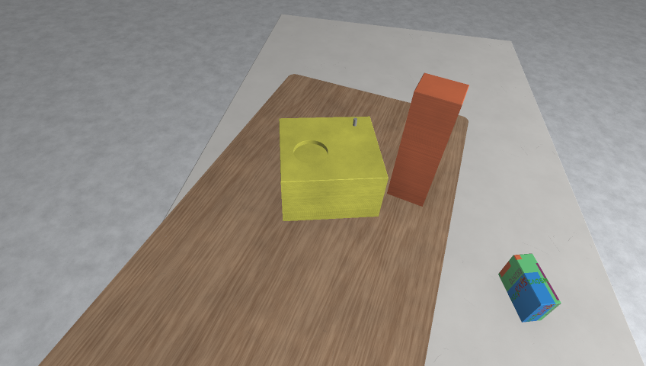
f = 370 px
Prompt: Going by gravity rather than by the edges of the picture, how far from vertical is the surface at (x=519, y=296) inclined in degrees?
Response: 0 degrees

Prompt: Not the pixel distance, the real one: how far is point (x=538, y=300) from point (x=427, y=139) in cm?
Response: 20.5 cm

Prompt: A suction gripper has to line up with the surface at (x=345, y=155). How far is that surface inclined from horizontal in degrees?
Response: 0 degrees

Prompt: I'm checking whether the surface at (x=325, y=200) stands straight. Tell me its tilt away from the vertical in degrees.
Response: 0 degrees

